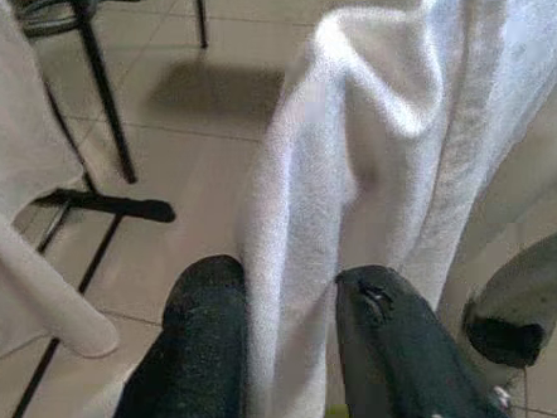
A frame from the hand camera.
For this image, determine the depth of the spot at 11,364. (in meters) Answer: 0.96
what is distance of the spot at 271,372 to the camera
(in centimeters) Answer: 9
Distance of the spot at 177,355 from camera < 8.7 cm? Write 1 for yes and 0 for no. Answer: 1
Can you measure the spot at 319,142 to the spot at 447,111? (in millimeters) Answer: 38
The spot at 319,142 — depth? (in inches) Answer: 4
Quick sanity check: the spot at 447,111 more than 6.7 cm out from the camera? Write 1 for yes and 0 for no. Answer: 1
